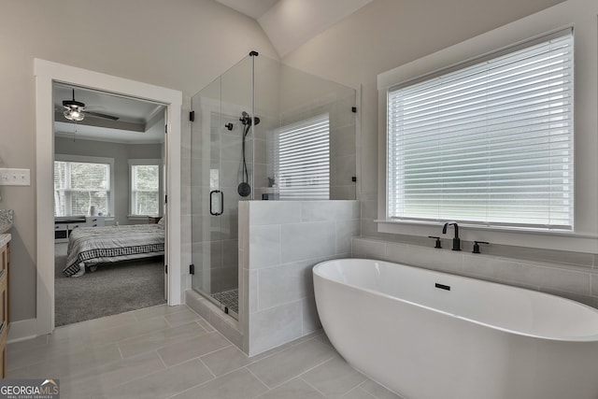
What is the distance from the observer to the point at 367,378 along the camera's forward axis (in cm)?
178

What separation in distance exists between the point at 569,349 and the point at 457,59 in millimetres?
1895

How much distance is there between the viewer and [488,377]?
1214mm

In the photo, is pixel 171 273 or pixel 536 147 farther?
pixel 171 273

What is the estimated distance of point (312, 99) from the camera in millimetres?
2891

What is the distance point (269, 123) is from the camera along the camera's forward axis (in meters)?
2.60

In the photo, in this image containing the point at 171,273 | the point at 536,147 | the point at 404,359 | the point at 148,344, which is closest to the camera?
the point at 404,359

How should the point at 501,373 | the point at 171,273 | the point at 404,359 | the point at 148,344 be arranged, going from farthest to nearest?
the point at 171,273 → the point at 148,344 → the point at 404,359 → the point at 501,373

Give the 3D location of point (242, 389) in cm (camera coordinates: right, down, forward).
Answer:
(-32, 108, 170)

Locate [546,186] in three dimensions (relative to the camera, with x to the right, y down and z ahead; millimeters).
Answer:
(1474, -78, 1780)

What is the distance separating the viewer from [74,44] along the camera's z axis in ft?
8.16

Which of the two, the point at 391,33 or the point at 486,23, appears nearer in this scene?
the point at 486,23

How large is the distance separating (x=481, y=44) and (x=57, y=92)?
5.49m

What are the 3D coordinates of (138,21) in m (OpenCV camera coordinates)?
(-1.50, -1.66, 2.79)

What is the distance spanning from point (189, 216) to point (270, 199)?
3.94 ft

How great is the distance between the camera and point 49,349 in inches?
83.5

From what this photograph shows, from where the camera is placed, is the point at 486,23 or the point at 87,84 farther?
the point at 87,84

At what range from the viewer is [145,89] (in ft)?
9.26

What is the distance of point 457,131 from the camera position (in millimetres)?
2178

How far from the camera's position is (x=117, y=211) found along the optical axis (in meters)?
7.73

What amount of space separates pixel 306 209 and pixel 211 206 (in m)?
1.01

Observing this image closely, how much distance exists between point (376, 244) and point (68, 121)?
6365 millimetres

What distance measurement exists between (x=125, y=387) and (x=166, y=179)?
1.88 meters
